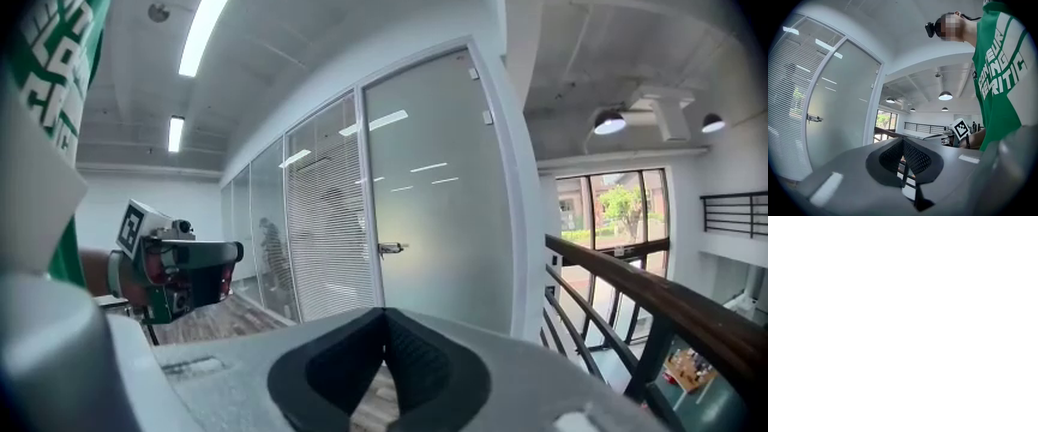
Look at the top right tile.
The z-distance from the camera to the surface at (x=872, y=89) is 3.4 ft.
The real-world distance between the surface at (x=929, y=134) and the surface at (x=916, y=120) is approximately 6.2 ft.
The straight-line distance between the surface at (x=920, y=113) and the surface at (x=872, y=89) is 19.0 ft.
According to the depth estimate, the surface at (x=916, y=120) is 20.8 ft from the camera.
